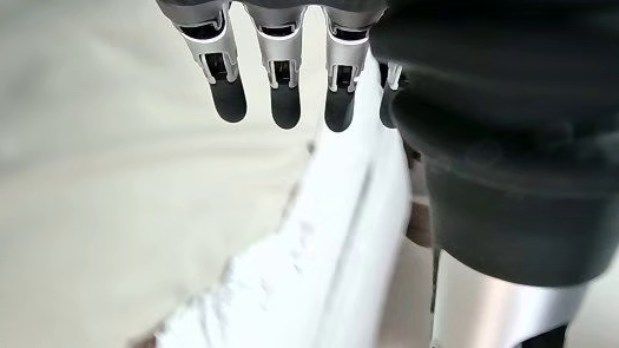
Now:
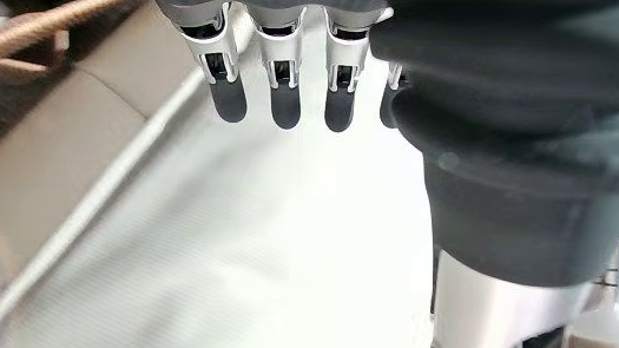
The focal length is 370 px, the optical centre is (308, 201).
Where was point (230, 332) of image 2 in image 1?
[123, 130]
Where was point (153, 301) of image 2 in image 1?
[50, 96]
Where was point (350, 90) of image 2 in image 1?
on the gripper
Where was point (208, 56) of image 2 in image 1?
on the gripper
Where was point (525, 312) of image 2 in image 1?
on the gripper
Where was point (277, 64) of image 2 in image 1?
on the gripper
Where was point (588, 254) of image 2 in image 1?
on the gripper
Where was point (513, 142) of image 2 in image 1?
on the gripper
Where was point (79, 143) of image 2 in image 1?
out of view
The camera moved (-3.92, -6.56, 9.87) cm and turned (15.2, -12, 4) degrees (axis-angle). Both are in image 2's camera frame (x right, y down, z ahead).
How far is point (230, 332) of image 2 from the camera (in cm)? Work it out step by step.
Same point in image 1: (123, 130)
Lens distortion: small
Corrected for the turn = (123, 130) rotated by (-15.2, 12, -4) degrees = (213, 240)
Parallax in y = 240 - 332 = -92 px
Pixels from centre = 240 - 201 = 39 px
Depth = (focal length * move down - pixels from centre * move ahead) / parallax = (370 * (-6.56) - 39 * 9.87) / (-92) = (-2427.2 - 384.93) / (-92) = -2812.13 / (-92) = 30.6 cm
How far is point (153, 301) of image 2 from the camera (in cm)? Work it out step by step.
Same point in image 1: (50, 96)
Lens distortion: small
Corrected for the turn = (50, 96) rotated by (-15.2, 12, -4) degrees = (155, 216)
Parallax in y = 216 - 301 = -85 px
Pixels from centre = 216 - 201 = 15 px
Depth = (focal length * move down - pixels from centre * move ahead) / parallax = (370 * (-6.56) - 15 * 9.87) / (-85) = (-2427.2 - 148.05) / (-85) = -2575.25 / (-85) = 30.3 cm
